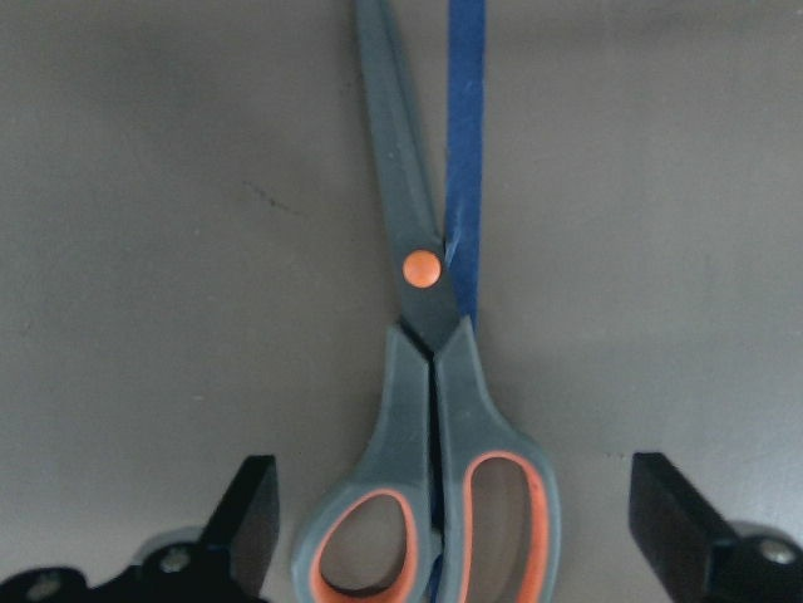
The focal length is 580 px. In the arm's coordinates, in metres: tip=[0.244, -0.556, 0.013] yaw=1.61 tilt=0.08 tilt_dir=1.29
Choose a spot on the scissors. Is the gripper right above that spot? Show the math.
Scissors: at (436, 396)
Going straight down, the gripper lands at: (448, 506)
Error right in the image ≈ -0.002 m
Error up in the image ≈ 0.030 m
Image right, in the arm's axes = (cos(yaw), sin(yaw)) = (cos(1.61), sin(1.61)) = (-0.039, 0.999)
Image up, in the arm's axes = (-sin(yaw), cos(yaw)) = (-0.999, -0.039)
Move = error right · image right + error up · image up = -0.002 · (-0.039, 0.999) + 0.030 · (-0.999, -0.039) = (-0.030, -0.003) m
New position = tip + move = (0.244, -0.556) + (-0.030, -0.003) = (0.214, -0.559) m
Length of the move = √((-0.030)² + (-0.003)²) = 0.030 m
Lined up (within 0.02 m)? 0.030 ≥ 0.02, so no
